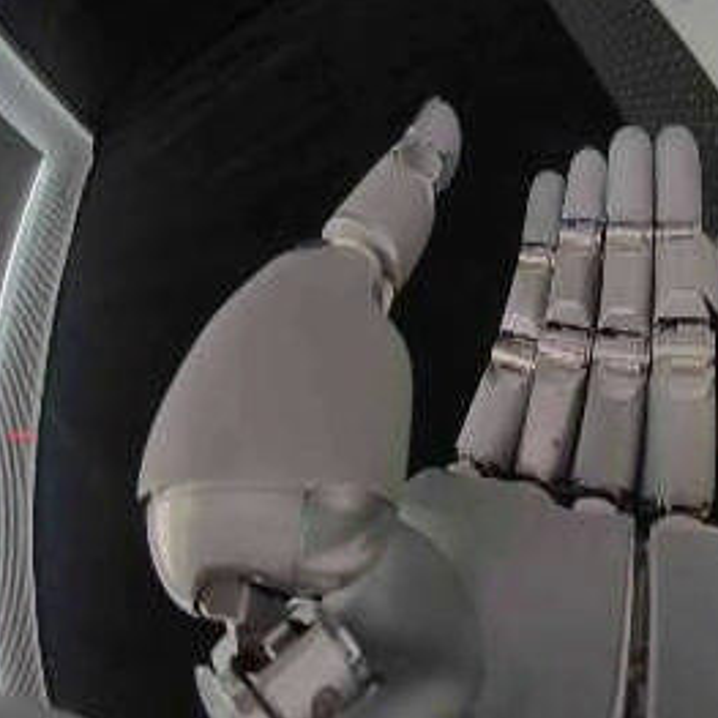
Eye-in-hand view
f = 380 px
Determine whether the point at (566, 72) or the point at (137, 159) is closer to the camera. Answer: point at (566, 72)
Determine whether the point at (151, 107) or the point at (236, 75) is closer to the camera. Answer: point at (236, 75)
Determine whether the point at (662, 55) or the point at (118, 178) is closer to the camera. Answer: point at (662, 55)
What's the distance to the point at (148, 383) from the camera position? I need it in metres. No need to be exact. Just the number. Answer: 1.08
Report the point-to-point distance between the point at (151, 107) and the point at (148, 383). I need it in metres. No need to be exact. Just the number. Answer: 1.05
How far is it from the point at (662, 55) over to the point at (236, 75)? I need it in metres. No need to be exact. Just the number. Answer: 1.40
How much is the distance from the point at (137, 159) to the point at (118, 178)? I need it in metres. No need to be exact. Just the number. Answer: 0.14
